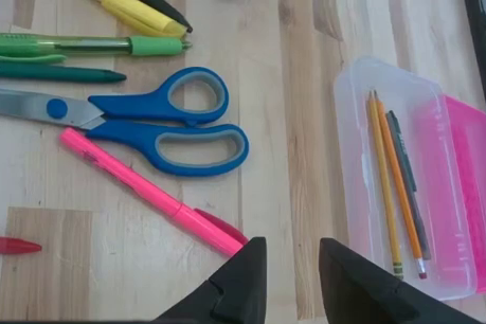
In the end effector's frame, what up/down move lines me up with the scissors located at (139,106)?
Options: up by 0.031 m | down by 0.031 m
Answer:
up by 0.031 m
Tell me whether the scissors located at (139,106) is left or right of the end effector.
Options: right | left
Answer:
left
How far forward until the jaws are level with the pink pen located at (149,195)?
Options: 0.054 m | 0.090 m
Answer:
0.090 m
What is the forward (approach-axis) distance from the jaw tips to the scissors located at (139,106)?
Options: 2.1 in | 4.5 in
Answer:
4.5 in
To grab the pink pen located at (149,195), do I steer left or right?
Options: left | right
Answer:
left
